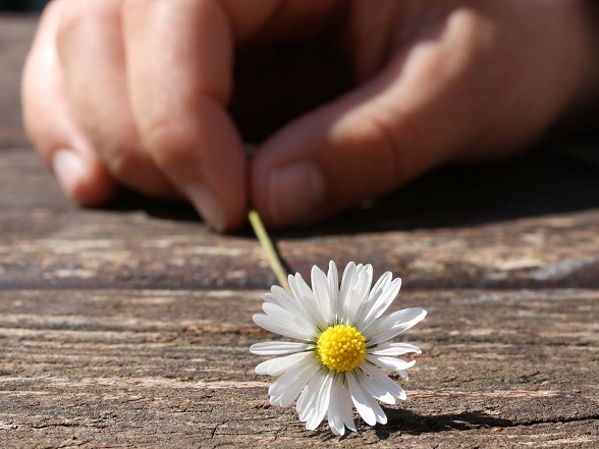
Please check if the white daisy flower's width goes beyond 0.044 m. Return a boolean.

false

In this picture, how far from the camera is the white daisy flower in meters? Number only.

0.168

Please report the distance between the lens and the flower stem at (268,248). (Unit: meters) Number only.

0.207

